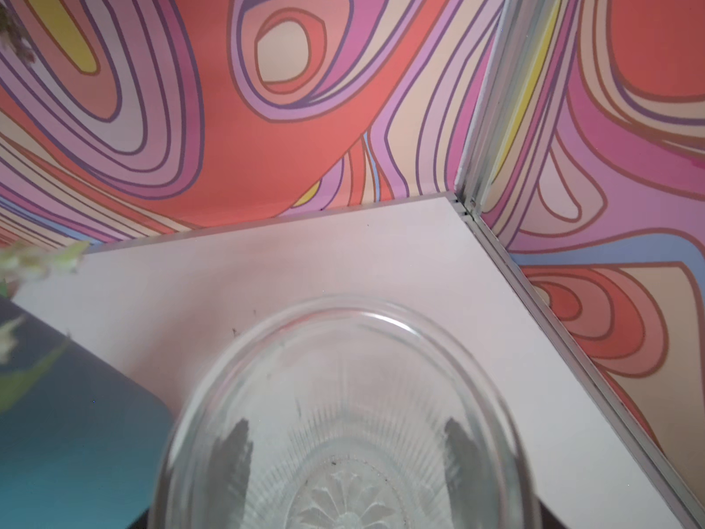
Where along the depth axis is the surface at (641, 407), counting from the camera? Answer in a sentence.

Relative to the camera, the surface at (641, 407) sits at a depth of 28.1 cm.

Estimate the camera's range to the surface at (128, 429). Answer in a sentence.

The depth at the surface at (128, 429) is 18.0 cm.

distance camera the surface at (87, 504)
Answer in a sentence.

Seen from the camera, the surface at (87, 504) lies at a depth of 15.9 cm.

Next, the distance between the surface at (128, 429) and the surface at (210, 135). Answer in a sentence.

A string stretched from the surface at (128, 429) to the surface at (210, 135) would measure 29.8 cm.

